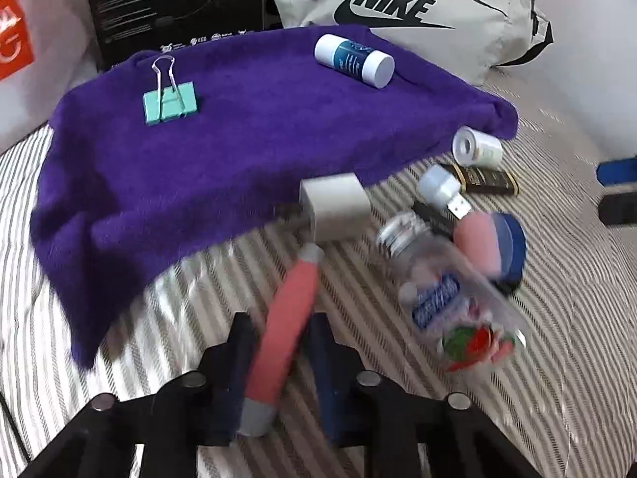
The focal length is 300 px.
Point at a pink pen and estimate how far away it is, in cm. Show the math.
Location: (288, 313)
Edge pixels: (264, 334), (297, 345)
Size in the image = √((297 − 264)² + (345 − 334)²) = 35 px
Real size ≈ 1.4 cm
Depth = focal length × real size ÷ size in the image = 300 × 1.4 ÷ 35 = 12.0 cm
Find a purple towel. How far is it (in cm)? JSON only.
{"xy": [162, 204], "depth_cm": 12.1}
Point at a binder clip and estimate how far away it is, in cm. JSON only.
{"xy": [171, 102], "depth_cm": 20.9}
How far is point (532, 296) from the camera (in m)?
0.13
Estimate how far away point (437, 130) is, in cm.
17.2
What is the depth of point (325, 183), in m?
0.14
